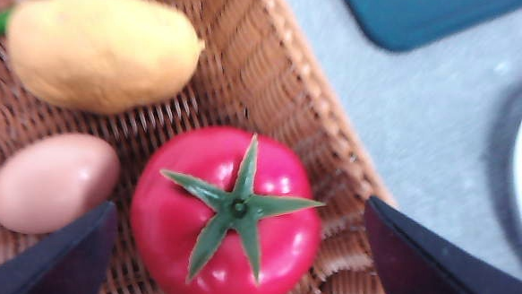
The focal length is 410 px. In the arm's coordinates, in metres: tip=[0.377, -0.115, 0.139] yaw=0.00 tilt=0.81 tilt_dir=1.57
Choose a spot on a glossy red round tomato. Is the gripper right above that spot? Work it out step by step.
Glossy red round tomato: pixel (227, 220)
Spot straight below the gripper: (244, 229)
Error right in the picture ~ -0.006 m
Error up in the picture ~ 0.004 m
Picture right, in the arm's axes = (cos(yaw), sin(yaw)) = (cos(0.00), sin(0.00)) = (1.000, 0.000)
Picture up, in the arm's axes = (-sin(yaw), cos(yaw)) = (0.000, 1.000)
Move = error right * picture right + error up * picture up = -0.006 * (1.000, 0.000) + 0.004 * (0.000, 1.000) = (-0.006, 0.004) m
Target = tip + move = (0.377, -0.115) + (-0.006, 0.004) = (0.371, -0.111) m
Distance to move = sqrt((-0.006)**2 + 0.004**2) = 0.007 m
Lined up (within 0.02 m)? 0.007 < 0.02, so yes
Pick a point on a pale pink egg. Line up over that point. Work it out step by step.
Pale pink egg: pixel (52, 182)
Spot straight below the gripper: (244, 229)
Error right in the picture ~ -0.088 m
Error up in the picture ~ 0.026 m
Picture right, in the arm's axes = (cos(yaw), sin(yaw)) = (cos(0.00), sin(0.00)) = (1.000, 0.000)
Picture up, in the arm's axes = (-sin(yaw), cos(yaw)) = (0.000, 1.000)
Move = error right * picture right + error up * picture up = -0.088 * (1.000, 0.000) + 0.026 * (0.000, 1.000) = (-0.088, 0.026) m
Target = tip + move = (0.377, -0.115) + (-0.088, 0.026) = (0.289, -0.089) m
Distance to move = sqrt((-0.088)**2 + 0.026**2) = 0.092 m
Lined up before moving (within 0.02 m)? 0.092 >= 0.02, so no
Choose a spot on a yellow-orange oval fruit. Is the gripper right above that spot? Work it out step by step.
Yellow-orange oval fruit: pixel (100, 47)
Spot straight below the gripper: (244, 229)
Error right in the picture ~ -0.067 m
Error up in the picture ~ 0.085 m
Picture right, in the arm's axes = (cos(yaw), sin(yaw)) = (cos(0.00), sin(0.00)) = (1.000, 0.000)
Picture up, in the arm's axes = (-sin(yaw), cos(yaw)) = (0.000, 1.000)
Move = error right * picture right + error up * picture up = -0.067 * (1.000, 0.000) + 0.085 * (0.000, 1.000) = (-0.067, 0.085) m
Target = tip + move = (0.377, -0.115) + (-0.067, 0.085) = (0.310, -0.030) m
Distance to move = sqrt((-0.067)**2 + 0.085**2) = 0.108 m
Lined up (within 0.02 m)? 0.108 >= 0.02, so no
